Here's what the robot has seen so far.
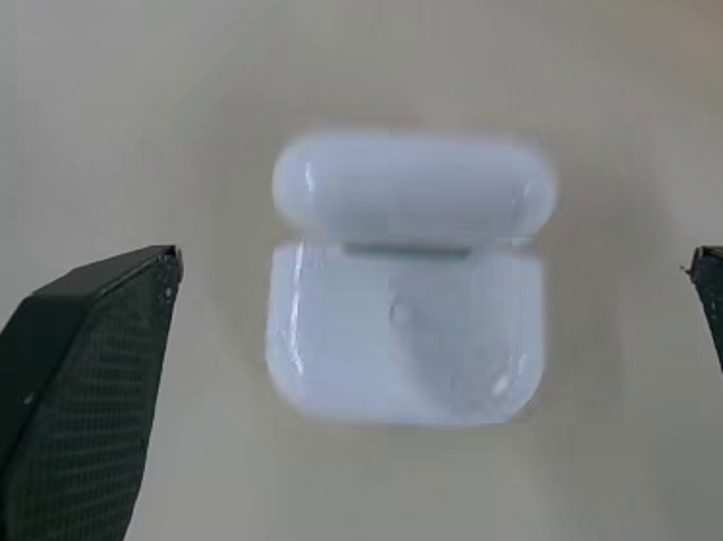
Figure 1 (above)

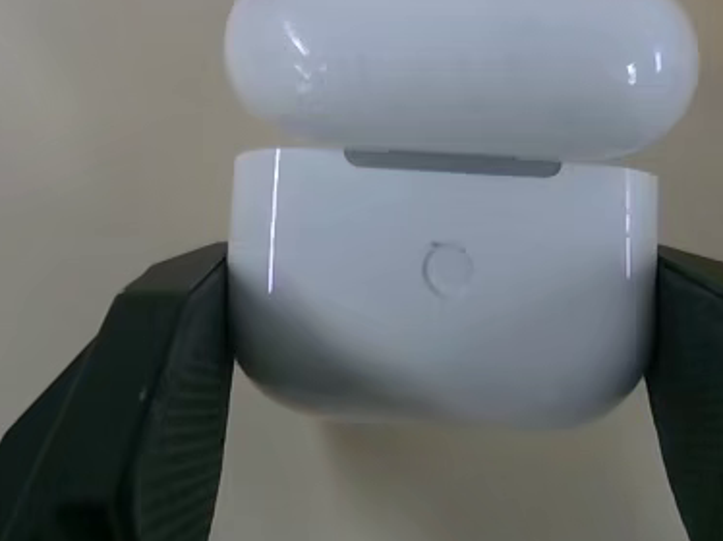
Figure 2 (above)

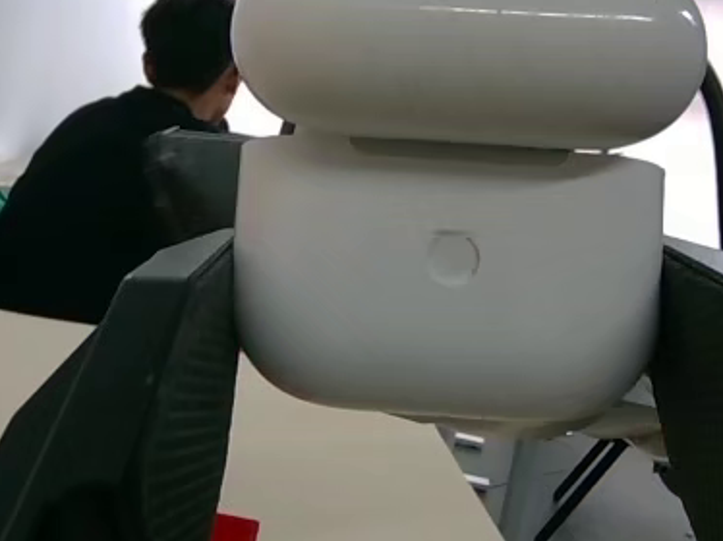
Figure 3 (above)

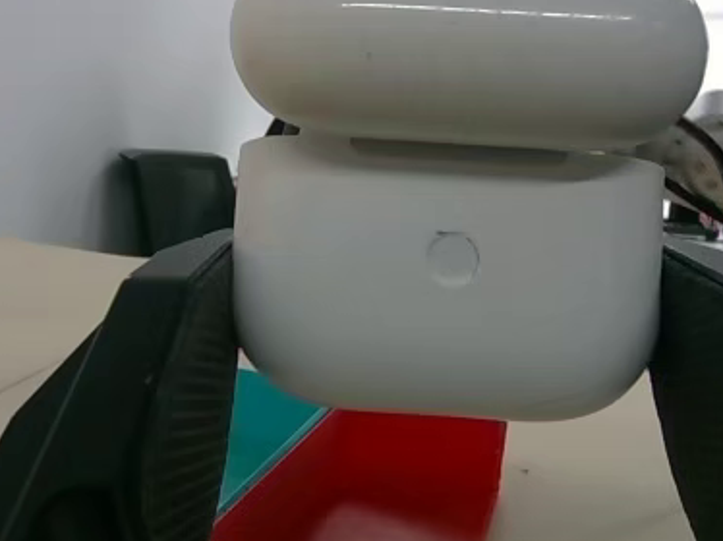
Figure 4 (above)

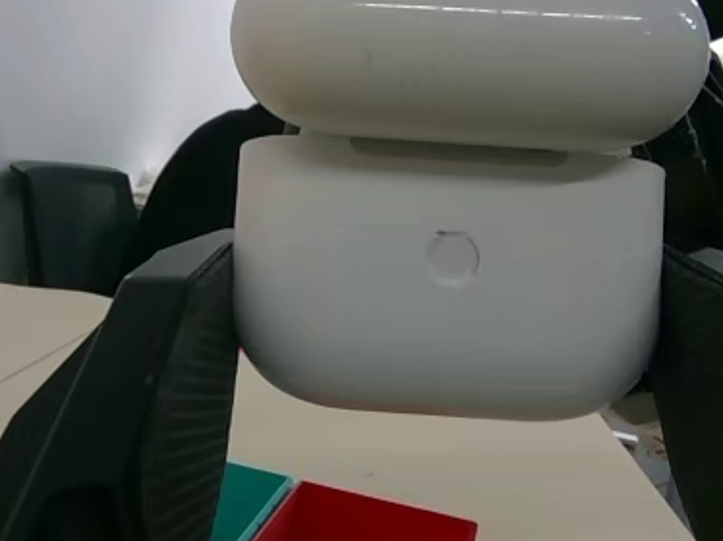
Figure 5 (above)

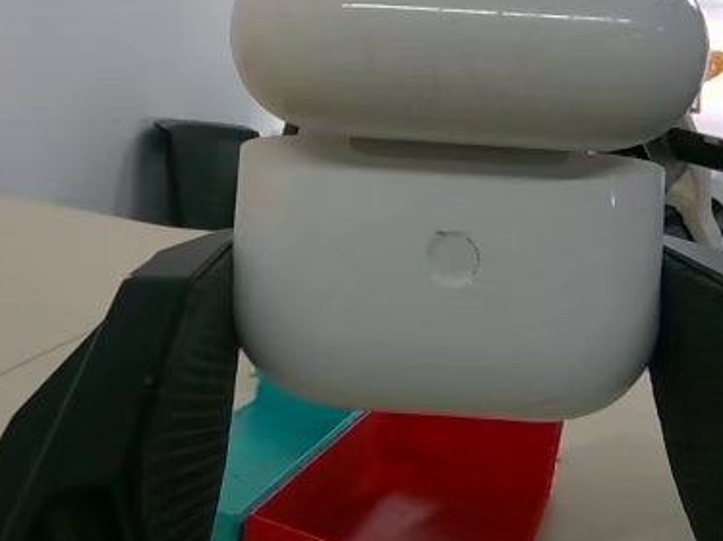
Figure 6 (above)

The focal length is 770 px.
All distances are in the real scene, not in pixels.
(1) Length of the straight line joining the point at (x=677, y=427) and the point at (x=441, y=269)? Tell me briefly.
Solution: My estimate is 32 millimetres.
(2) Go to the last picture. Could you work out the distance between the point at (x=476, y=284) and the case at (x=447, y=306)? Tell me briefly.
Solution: Somewhere around 4 millimetres.
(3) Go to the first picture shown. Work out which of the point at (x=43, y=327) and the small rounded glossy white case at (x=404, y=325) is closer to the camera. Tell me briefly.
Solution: The point at (x=43, y=327) is nearer the lens.
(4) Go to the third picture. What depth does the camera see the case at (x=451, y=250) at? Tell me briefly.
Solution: 88 millimetres, roughly.
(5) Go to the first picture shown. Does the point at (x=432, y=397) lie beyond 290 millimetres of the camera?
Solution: no
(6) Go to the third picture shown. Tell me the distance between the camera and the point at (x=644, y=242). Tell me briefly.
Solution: Its depth is about 87 millimetres.
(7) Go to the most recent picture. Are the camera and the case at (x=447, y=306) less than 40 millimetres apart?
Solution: no
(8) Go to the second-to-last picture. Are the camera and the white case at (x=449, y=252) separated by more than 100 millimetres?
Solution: no
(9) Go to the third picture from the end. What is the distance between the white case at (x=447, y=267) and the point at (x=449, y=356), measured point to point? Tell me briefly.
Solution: Approximately 10 millimetres.
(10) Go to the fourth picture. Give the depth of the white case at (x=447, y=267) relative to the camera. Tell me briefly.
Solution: About 85 millimetres from the camera.
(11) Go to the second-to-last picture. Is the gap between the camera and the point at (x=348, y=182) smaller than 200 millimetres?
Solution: yes
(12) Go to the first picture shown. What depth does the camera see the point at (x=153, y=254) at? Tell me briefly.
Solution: It's about 99 millimetres away.
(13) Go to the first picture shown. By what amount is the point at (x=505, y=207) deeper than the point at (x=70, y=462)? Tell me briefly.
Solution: Roughly 42 millimetres.
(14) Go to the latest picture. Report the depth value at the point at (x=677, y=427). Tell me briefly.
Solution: Looks like 86 millimetres.
